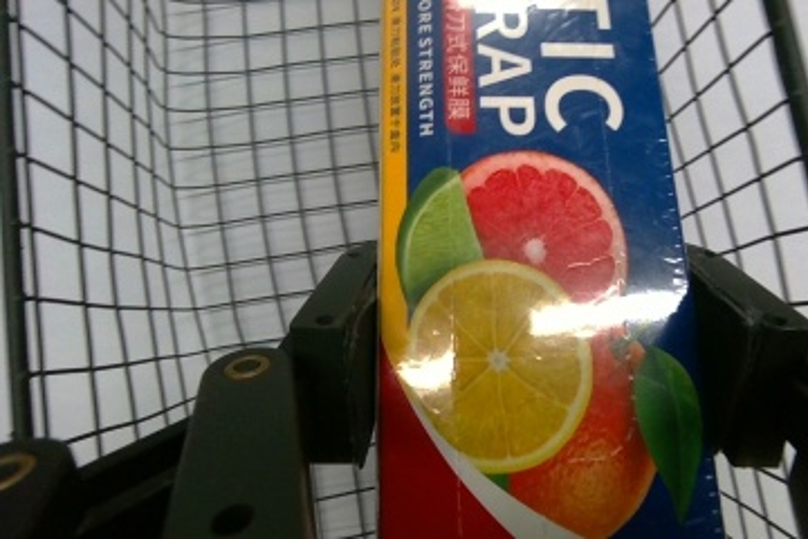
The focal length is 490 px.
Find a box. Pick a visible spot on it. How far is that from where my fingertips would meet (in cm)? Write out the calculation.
Where the fingertips would meet: pixel (519, 278), depth ≈ 11.2 cm
Box: pixel (539, 432), depth ≈ 7.7 cm
Ahead = object depth - fingertip depth = 7.7 - 11.2 = -3.5 cm
Right of the fingertips ≈ 0.0 cm
Down from the fingertips ≈ 2.4 cm
Straight-line distance = √(ahead² + right² + down²) = √((-3.5)² + 0.0² + 2.4²) = 4.2 cm
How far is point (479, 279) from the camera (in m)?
0.082
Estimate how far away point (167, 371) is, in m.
0.157
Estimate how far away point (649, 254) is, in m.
0.084
